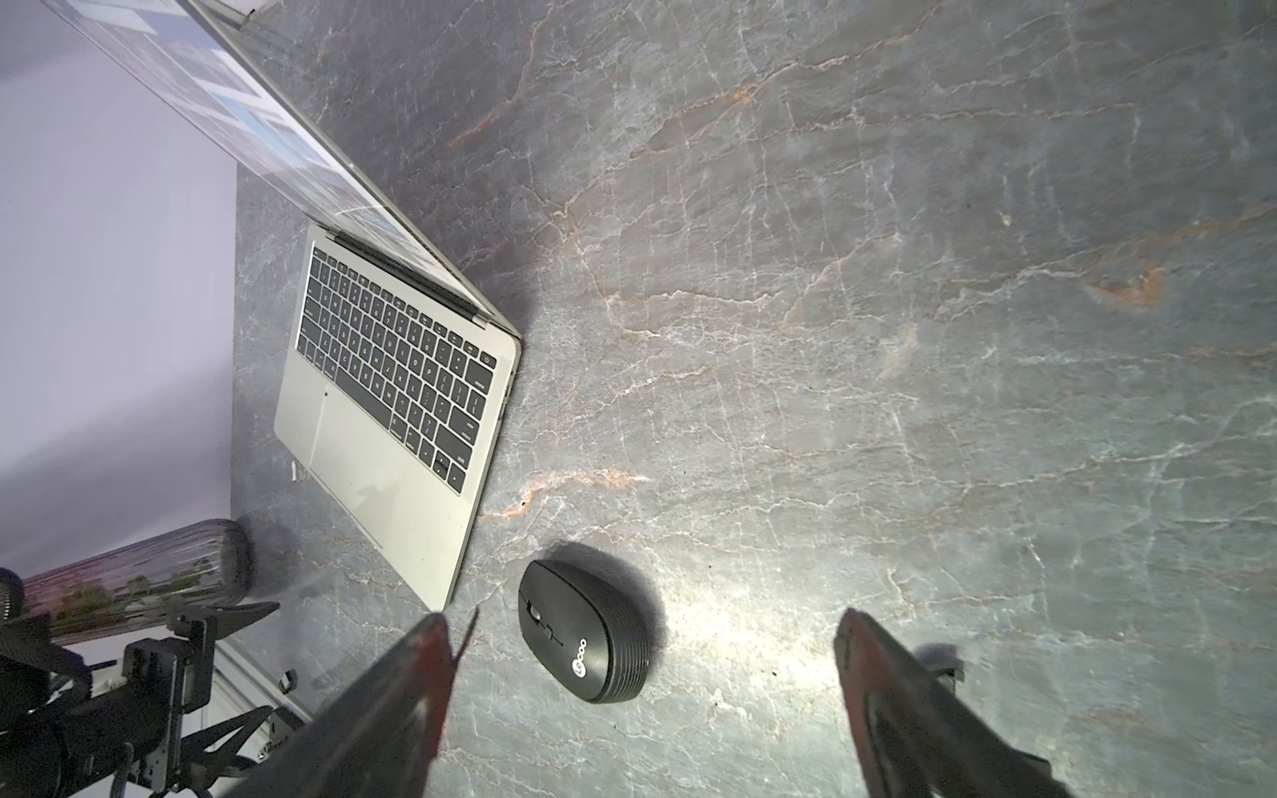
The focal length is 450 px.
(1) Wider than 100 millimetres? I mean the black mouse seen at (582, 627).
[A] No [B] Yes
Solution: A
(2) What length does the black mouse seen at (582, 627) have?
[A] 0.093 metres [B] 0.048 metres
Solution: A
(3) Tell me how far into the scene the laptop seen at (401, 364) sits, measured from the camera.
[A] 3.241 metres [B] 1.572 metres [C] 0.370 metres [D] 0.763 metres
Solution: C
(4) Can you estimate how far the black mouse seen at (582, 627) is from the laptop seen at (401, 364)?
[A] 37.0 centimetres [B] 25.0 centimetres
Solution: B
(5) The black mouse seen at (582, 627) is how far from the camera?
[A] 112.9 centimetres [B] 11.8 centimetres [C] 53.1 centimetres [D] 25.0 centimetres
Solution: D
